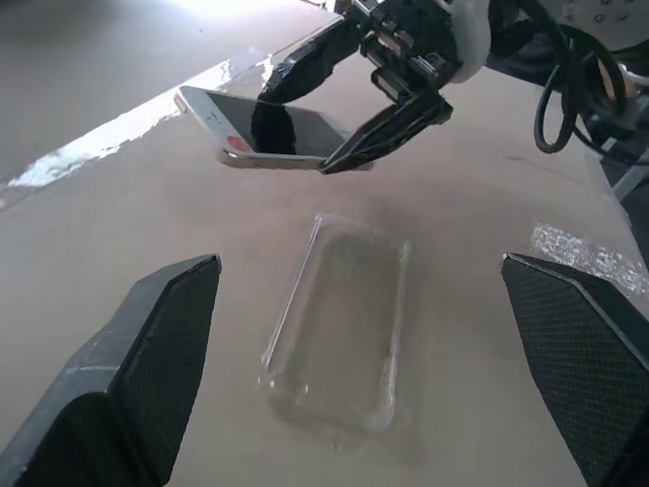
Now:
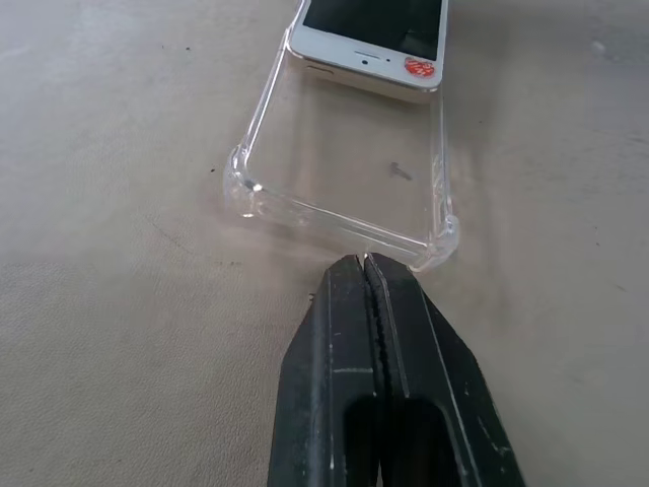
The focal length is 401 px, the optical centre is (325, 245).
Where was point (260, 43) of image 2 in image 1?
[301, 252]
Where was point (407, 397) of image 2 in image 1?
out of view
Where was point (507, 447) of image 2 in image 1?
on the gripper
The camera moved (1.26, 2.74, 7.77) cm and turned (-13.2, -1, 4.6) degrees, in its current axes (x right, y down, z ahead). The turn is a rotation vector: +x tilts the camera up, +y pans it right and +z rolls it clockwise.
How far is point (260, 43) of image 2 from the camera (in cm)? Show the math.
Match in image 1: (301, 252)
Lens distortion: small
With the camera's turn undone = (301, 252) rotated by (13.2, 1, -4.6) degrees = (304, 160)
Shift in y = 160 - 43 = 117 px
Pixels from centre = 160 - 245 = -85 px
Depth = (focal length · move down - pixels from centre · move ahead) / shift = (401 · 2.74 - (-85) · 7.77) / 117 = (1098.74 - (-660.45)) / 117 = 1759.19 / 117 = 15.0 cm
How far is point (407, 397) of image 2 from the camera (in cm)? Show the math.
Match in image 1: out of view, so can't triangulate
Depth by eye ≈ 5.7 cm
